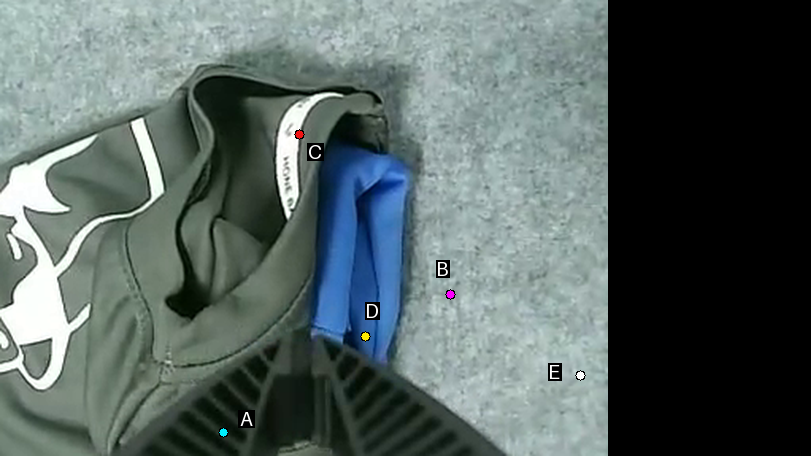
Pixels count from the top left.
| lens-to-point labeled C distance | 9 inches |
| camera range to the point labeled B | 11 inches |
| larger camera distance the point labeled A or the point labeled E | the point labeled E |
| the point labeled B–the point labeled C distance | 4 inches |
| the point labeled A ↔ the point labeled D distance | 6 inches |
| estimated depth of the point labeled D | 10 inches |
